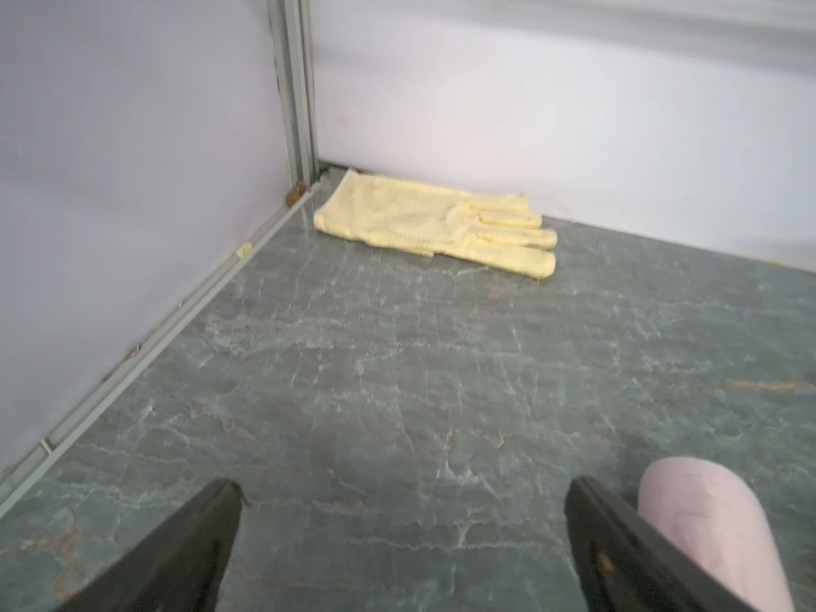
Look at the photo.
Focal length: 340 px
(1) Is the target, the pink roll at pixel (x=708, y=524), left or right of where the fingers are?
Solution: Easy: right.
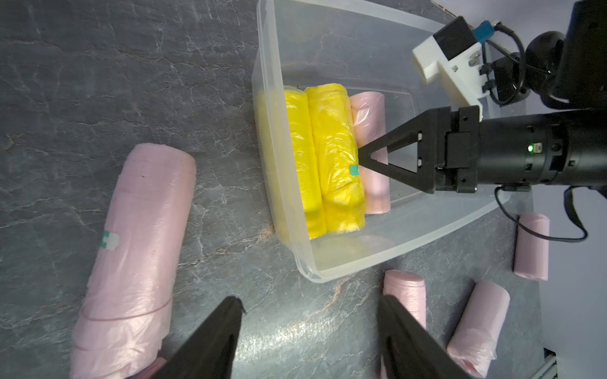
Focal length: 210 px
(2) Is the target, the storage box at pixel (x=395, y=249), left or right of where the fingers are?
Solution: Easy: right.
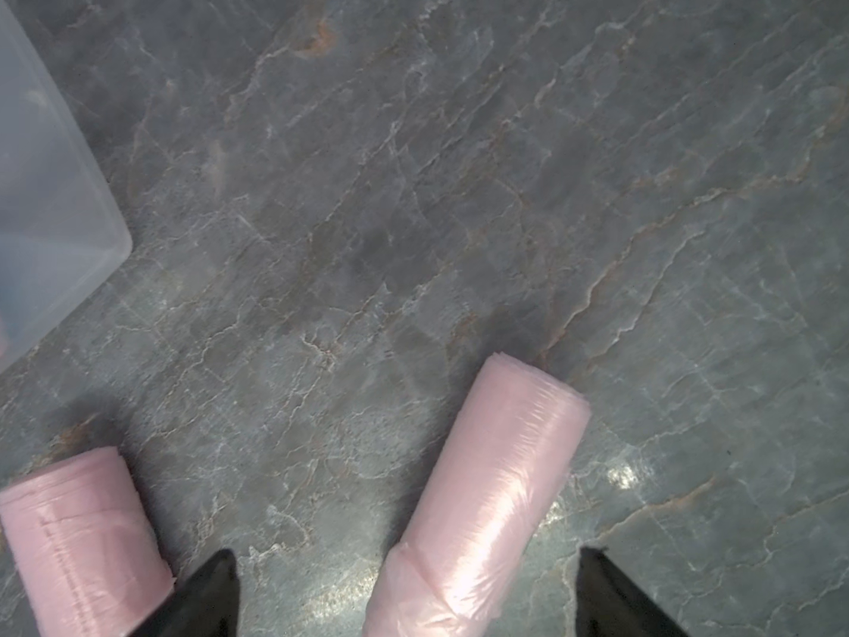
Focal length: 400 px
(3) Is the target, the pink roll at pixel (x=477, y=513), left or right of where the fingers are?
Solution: Easy: right.
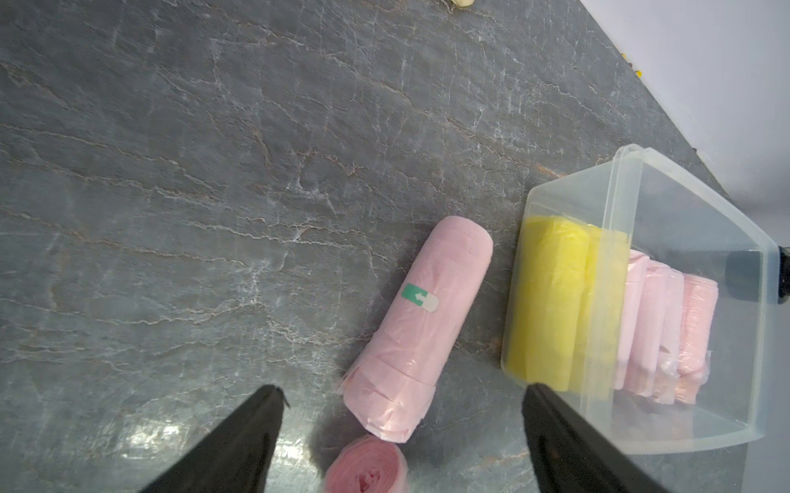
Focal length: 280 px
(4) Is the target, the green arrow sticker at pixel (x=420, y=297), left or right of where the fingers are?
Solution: Easy: right.
